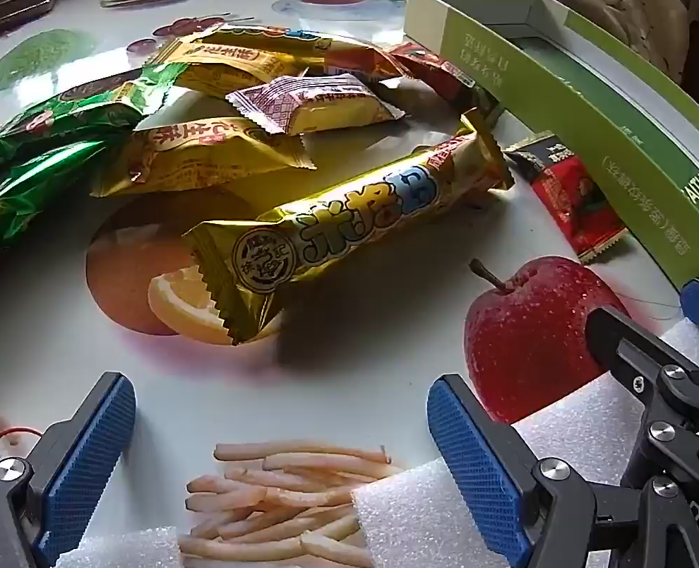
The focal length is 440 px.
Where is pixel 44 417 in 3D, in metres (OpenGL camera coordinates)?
(-0.089, -0.042, -0.102)

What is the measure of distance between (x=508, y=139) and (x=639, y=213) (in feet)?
0.248

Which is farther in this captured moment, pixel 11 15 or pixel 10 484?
pixel 11 15

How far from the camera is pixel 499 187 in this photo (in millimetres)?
174

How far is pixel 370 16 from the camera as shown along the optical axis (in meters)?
0.271

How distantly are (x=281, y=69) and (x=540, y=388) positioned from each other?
0.569 feet

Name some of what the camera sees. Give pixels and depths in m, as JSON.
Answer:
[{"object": "red packet", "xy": [574, 201], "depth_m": 0.169}, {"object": "table", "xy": [351, 378], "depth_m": 0.126}, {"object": "long gold bar", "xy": [351, 229], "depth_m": 0.130}, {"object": "open green box", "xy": [599, 123], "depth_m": 0.170}]

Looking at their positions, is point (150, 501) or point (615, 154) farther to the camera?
point (615, 154)

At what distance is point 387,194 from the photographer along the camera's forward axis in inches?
5.34

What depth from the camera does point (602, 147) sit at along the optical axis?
0.571ft

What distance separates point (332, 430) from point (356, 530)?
0.029 metres

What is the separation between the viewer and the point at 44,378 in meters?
0.108

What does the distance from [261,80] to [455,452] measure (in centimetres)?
16.6

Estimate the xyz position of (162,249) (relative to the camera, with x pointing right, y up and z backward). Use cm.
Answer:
(-6.4, 1.2, -13.9)

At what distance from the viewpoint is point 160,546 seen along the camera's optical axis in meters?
0.087

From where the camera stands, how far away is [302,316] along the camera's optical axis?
13.4 centimetres

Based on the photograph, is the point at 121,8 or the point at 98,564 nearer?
the point at 98,564

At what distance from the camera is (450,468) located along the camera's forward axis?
102 millimetres
